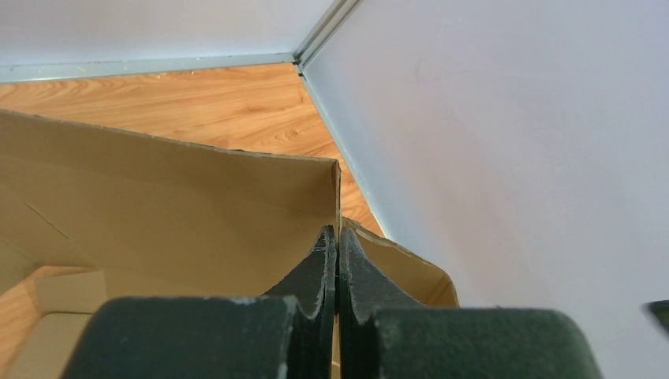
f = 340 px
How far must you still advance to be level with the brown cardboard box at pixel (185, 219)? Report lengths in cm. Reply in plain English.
Something like 3.3 cm.
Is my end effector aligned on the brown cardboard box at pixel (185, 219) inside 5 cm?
no
